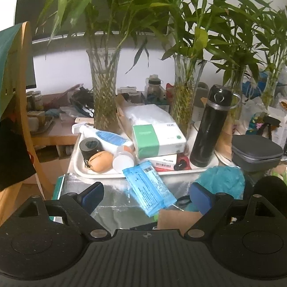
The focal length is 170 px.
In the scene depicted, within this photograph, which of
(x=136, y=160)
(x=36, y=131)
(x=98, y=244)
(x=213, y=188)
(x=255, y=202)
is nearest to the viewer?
(x=98, y=244)

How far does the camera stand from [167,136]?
0.422 metres

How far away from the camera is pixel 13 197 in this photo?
1.199 feet

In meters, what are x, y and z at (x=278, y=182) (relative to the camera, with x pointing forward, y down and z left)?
(0.280, 0.092, -0.321)

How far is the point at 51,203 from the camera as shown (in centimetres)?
8.5

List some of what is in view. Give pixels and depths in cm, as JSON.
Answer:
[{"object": "bath puff", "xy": [221, 181], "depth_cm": 29.3}, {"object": "earmuffs", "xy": [272, 194], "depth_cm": 29.0}, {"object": "wooden chair", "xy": [25, 124], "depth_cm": 49.7}, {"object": "blue packet", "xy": [148, 188], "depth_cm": 36.4}, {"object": "white tray", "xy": [75, 163], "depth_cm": 41.2}]

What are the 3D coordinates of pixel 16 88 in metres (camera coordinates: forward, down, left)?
(0.422, -0.194, 0.446)

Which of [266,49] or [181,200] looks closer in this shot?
[181,200]

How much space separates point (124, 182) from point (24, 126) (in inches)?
17.36

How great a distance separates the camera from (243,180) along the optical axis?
0.297 meters

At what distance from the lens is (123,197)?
1.188ft

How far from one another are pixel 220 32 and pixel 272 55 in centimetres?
40.6

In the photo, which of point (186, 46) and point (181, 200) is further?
point (186, 46)

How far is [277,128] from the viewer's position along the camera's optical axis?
0.521m

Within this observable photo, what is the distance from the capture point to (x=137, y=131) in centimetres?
43.2

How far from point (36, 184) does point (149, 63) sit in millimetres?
1026

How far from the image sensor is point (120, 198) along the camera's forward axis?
359 mm

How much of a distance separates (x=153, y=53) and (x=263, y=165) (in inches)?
32.87
